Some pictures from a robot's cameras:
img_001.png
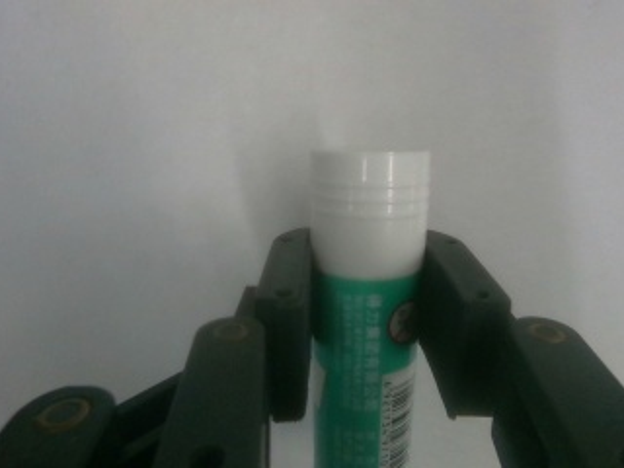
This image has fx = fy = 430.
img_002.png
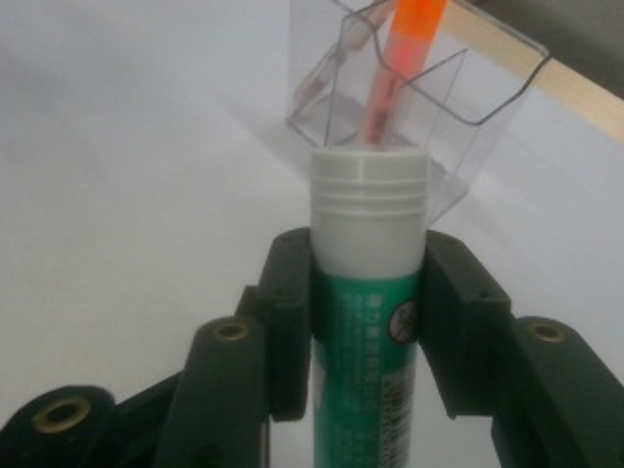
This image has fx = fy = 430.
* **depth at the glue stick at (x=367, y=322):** 7.5cm
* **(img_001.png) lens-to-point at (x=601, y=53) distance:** 14.7cm
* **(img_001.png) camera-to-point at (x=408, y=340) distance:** 8.0cm
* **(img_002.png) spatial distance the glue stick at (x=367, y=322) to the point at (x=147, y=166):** 23.1cm
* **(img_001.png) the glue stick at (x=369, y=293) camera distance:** 7.4cm
